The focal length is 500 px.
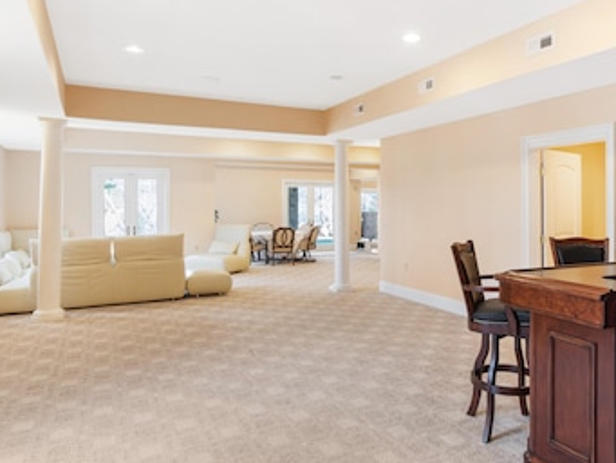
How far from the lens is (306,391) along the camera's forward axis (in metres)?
3.83

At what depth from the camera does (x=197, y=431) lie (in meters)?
3.29

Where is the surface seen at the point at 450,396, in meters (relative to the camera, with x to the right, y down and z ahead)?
(1.05, 1.19, 3.54)

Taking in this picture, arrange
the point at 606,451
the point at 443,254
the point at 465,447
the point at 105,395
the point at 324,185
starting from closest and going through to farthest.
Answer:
the point at 606,451 < the point at 465,447 < the point at 105,395 < the point at 443,254 < the point at 324,185

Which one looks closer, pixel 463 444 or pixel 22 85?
pixel 463 444

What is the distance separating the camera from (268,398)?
374 cm

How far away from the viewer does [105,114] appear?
6764 millimetres

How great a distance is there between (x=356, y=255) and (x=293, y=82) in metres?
8.06

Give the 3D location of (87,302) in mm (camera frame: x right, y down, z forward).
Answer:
(-2876, 936, 7338)

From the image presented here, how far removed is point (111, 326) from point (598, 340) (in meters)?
5.52

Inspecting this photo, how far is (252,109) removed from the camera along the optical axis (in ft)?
24.2

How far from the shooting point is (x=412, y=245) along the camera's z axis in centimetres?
718

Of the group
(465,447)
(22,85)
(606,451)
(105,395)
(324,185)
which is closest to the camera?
(606,451)

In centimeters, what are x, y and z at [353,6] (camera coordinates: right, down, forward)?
(36, -169, 361)

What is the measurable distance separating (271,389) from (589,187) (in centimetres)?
485

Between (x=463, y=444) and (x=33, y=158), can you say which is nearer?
(x=463, y=444)

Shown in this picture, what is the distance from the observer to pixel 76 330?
6.17 m

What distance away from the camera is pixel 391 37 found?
166 inches

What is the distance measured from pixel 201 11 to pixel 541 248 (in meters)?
4.01

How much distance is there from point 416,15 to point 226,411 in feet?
10.5

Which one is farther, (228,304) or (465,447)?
(228,304)

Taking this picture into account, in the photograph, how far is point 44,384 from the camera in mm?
4354

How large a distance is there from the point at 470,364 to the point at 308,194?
33.8 feet
